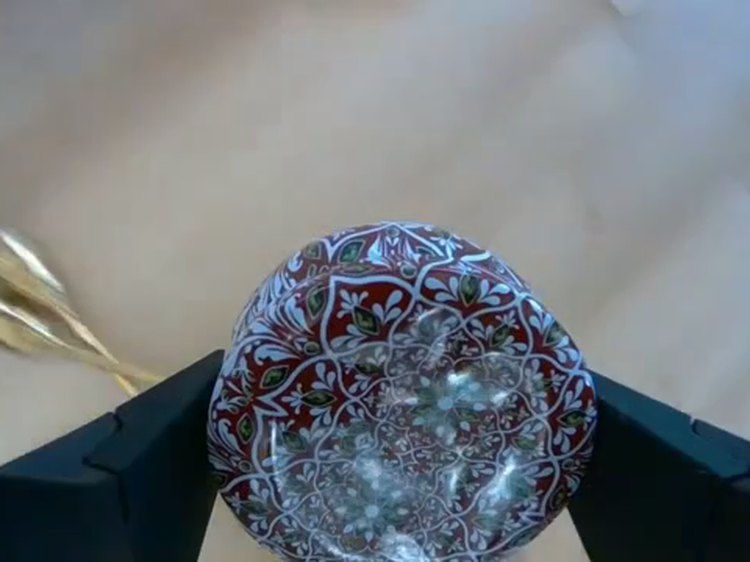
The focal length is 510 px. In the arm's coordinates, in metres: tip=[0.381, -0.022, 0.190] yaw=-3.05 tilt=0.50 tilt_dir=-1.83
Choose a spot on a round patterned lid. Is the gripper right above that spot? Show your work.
Round patterned lid: at (402, 383)
Where the gripper would land: (382, 374)
Gap right in the image ~ -0.005 m (as if seen from straight overhead; perspective puts the point's pixel right of the landing spot)
Gap up in the image ~ 0.000 m
Image right, in the arm's axes = (cos(yaw), sin(yaw)) = (cos(-3.05), sin(-3.05)) = (-0.996, -0.091)
Image up, in the arm's axes = (-sin(yaw), cos(yaw)) = (0.091, -0.996)
Move = gap right * image right + gap up * image up = -0.005 * (-0.996, -0.091) + 0.000 * (0.091, -0.996) = (0.005, 0.000) m
Goal = tip + move = (0.381, -0.022) + (0.005, 0.000) = (0.386, -0.022) m
Distance to move = sqrt(0.005**2 + 0.000**2) = 0.005 m
Lined up (within 0.02 m)? 0.005 < 0.02, so yes
